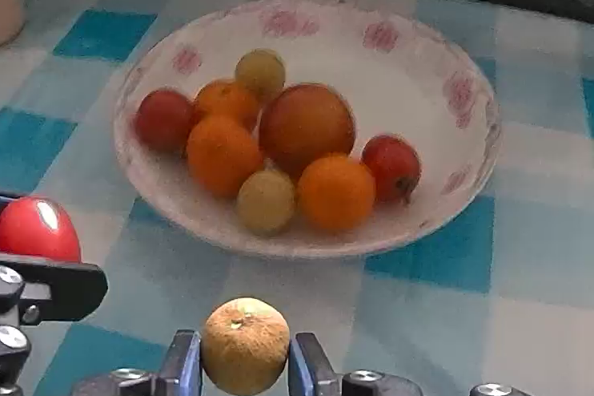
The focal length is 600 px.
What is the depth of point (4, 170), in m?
0.30
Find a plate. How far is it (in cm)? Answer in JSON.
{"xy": [404, 79], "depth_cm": 31.0}
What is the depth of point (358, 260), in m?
0.26
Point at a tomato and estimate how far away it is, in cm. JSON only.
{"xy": [30, 224], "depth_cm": 17.6}
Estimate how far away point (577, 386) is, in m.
0.20
